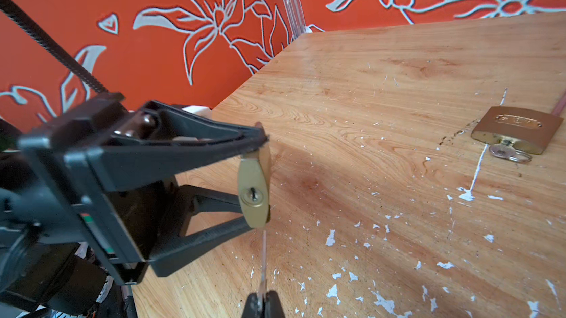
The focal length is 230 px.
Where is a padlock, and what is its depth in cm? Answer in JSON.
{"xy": [254, 174], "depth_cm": 12.5}
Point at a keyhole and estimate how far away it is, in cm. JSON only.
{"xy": [252, 196], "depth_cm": 13.2}
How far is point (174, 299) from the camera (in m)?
0.290
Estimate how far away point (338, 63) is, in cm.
51.4
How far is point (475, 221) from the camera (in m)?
0.213
